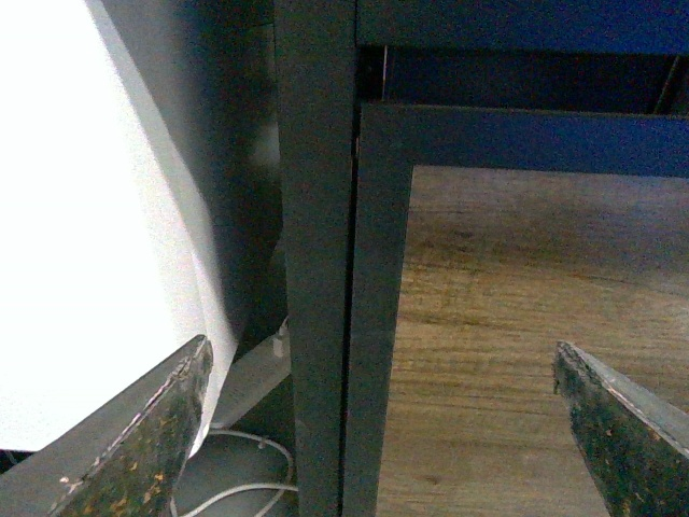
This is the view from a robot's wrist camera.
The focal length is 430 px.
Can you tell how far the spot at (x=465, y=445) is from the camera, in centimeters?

About 33 cm.

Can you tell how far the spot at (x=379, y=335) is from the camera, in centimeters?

About 26 cm.

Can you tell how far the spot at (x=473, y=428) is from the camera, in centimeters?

About 31 cm.

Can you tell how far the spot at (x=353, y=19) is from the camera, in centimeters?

About 16 cm.

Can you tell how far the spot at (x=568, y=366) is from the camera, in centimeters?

About 9 cm.

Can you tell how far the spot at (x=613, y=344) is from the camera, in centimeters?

About 26 cm.

